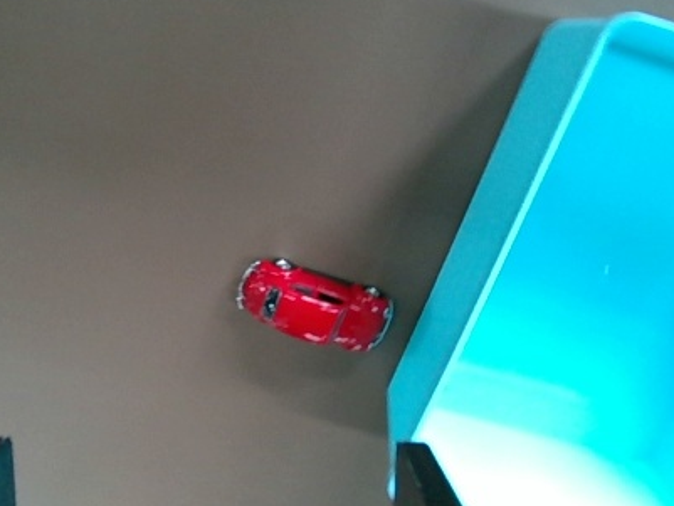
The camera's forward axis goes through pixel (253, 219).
Input: With axes x forward, y left, z up, give the vector in cm that goes from the camera to the red beetle toy.
Output: [44.8, -4.5, -6.1]
